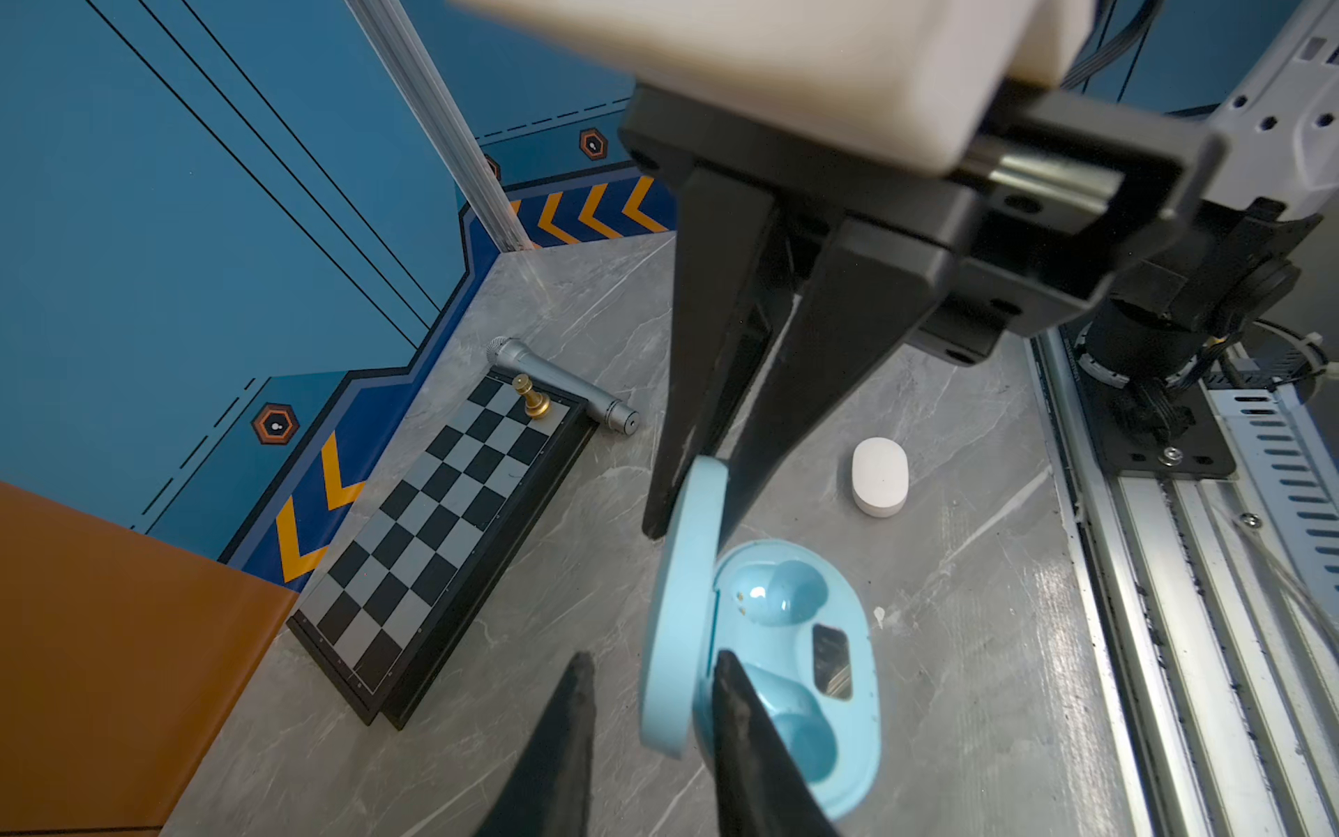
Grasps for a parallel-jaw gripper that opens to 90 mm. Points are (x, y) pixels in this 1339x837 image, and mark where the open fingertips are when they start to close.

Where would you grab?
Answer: [[839, 481], [919, 487]]

